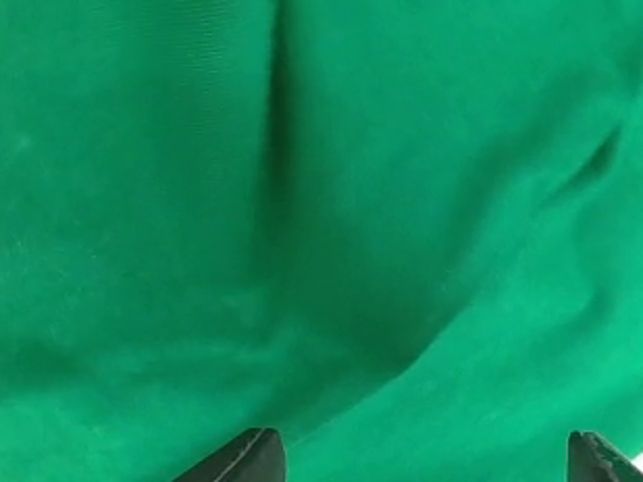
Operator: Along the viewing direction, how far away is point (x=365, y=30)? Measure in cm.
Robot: 15.4 cm
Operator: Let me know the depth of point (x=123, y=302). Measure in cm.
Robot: 17.0 cm
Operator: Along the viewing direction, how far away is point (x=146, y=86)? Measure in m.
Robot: 0.151 m
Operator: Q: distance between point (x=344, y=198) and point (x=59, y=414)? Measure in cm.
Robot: 7.5 cm
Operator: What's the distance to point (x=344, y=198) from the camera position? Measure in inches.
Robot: 6.6 in
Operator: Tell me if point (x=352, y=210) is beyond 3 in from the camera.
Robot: Yes
